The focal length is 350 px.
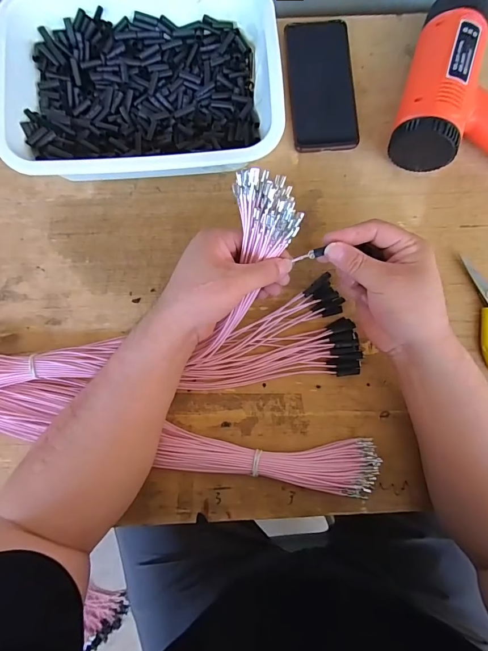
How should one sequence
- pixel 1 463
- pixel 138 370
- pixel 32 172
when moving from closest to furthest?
pixel 138 370
pixel 32 172
pixel 1 463

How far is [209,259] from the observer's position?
31.4 cm

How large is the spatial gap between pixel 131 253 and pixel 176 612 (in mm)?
439

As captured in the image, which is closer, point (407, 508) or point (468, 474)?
point (468, 474)

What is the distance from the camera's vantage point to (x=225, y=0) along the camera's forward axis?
391 mm

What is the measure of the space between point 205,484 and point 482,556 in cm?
27.5

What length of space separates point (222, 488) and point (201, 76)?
46.9cm

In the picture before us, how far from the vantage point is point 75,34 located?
39.7 centimetres

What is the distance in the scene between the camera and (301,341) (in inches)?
15.55

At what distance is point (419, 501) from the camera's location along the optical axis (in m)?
0.379

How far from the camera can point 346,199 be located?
0.424 metres

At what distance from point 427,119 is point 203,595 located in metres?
0.601

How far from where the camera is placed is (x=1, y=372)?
1.211ft

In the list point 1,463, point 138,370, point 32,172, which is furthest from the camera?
point 1,463

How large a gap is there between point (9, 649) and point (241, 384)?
269mm

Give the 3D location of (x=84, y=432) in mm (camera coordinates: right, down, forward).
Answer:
(-138, 93, 306)

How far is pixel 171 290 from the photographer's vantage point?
313 millimetres

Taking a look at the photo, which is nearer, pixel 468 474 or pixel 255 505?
pixel 468 474

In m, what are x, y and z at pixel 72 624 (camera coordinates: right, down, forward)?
(-0.131, 0.229, 0.271)

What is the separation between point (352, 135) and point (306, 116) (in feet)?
0.195

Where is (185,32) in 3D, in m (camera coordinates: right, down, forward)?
(-0.067, -0.338, 0.408)

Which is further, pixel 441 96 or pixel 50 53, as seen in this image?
pixel 50 53

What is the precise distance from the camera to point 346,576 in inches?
19.00
